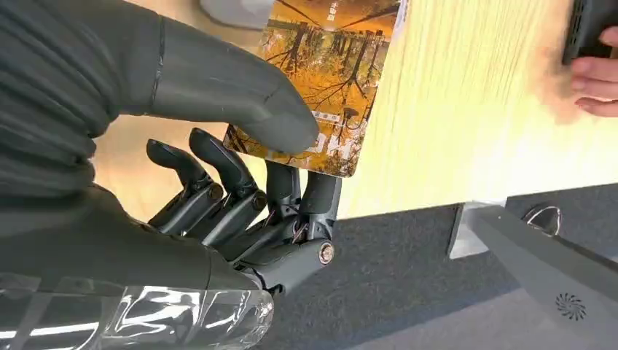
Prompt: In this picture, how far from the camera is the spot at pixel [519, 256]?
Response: 127.1 cm

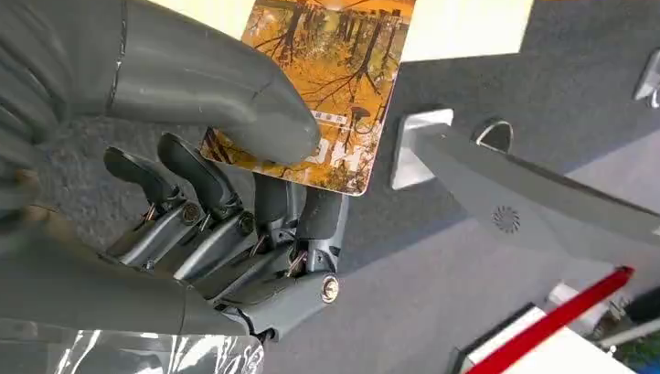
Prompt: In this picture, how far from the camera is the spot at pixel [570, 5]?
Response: 201.0 cm

